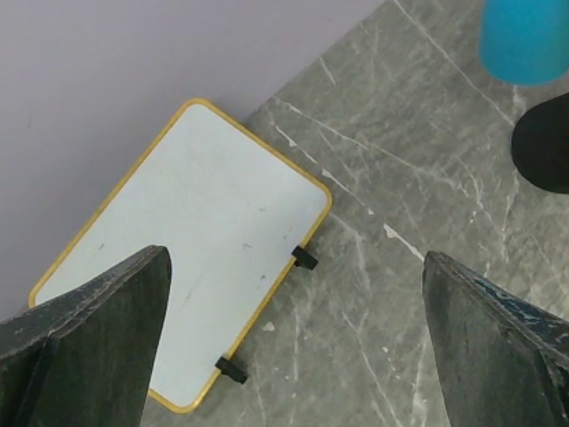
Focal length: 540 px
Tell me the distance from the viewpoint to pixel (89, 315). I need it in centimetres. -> 10.4 centimetres
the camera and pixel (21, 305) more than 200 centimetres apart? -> no
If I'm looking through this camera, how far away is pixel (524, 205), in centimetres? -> 58.9 centimetres
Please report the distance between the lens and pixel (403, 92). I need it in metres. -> 0.712 metres
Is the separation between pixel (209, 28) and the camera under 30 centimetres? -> no
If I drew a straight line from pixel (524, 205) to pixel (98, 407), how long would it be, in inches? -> 22.5 inches
